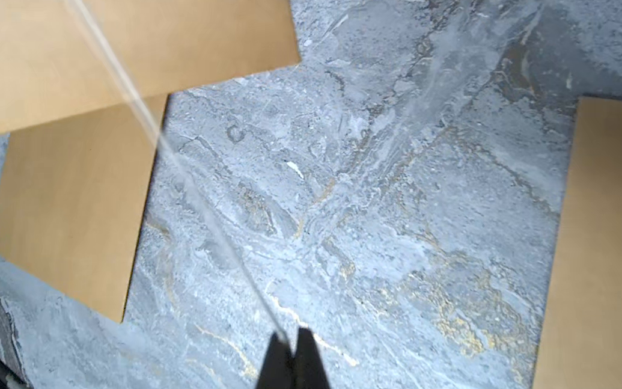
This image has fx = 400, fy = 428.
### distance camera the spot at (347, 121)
about 25 centimeters

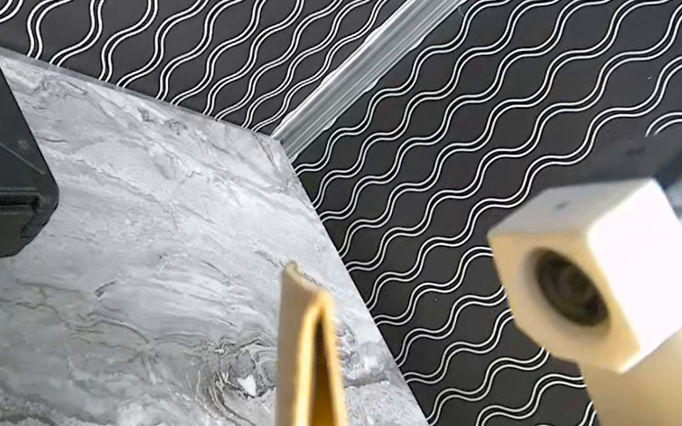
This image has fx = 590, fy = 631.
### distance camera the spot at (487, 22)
about 80 centimeters

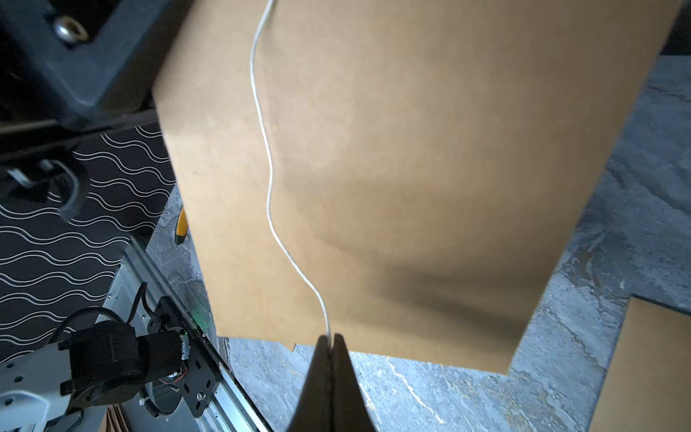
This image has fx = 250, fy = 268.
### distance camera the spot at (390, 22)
about 8 centimeters

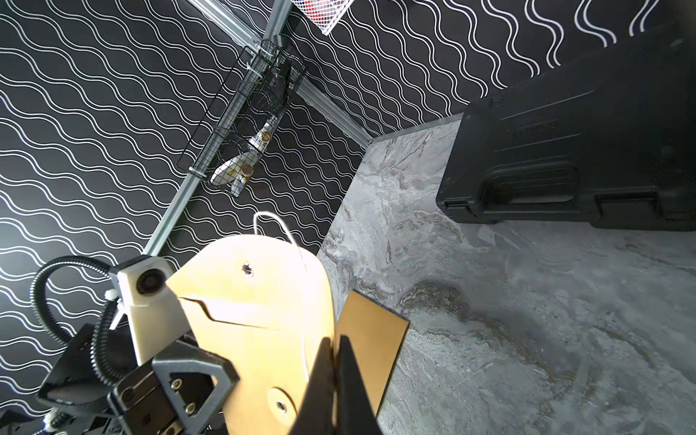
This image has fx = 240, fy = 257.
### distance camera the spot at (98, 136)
about 54 centimeters

